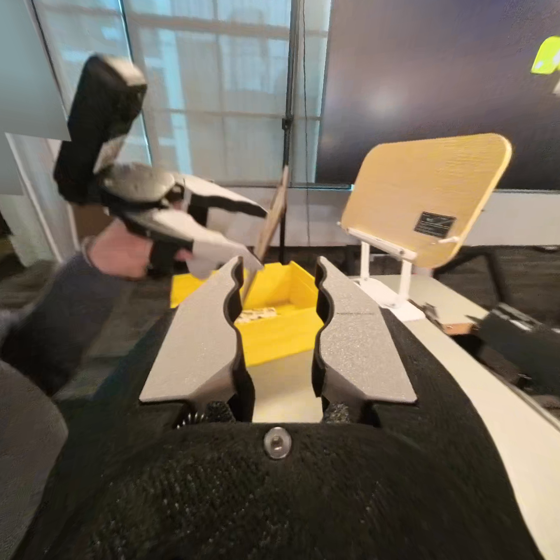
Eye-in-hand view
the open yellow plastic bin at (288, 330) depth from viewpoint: 403 millimeters.
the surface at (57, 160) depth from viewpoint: 187 millimeters.
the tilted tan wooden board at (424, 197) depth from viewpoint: 470 millimeters.
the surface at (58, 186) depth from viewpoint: 201 millimeters.
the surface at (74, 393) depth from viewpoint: 1132 millimeters.
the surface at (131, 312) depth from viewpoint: 1757 millimeters.
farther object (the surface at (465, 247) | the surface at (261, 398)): The surface at (465, 247).
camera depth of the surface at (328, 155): 1329 millimeters.
